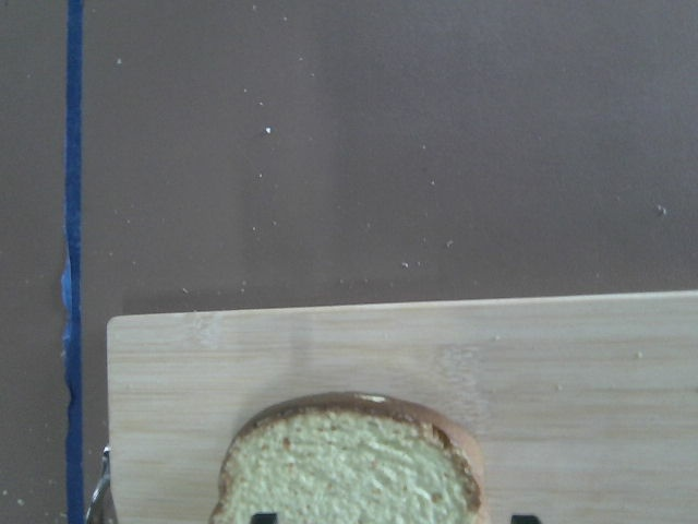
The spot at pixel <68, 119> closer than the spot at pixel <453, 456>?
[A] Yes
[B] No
B
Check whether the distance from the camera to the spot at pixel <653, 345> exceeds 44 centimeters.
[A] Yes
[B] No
B
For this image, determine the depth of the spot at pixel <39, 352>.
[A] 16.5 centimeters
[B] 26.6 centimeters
B
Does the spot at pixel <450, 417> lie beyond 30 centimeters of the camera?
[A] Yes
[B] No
B
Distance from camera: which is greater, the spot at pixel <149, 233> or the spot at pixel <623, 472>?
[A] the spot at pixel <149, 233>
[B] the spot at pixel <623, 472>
A
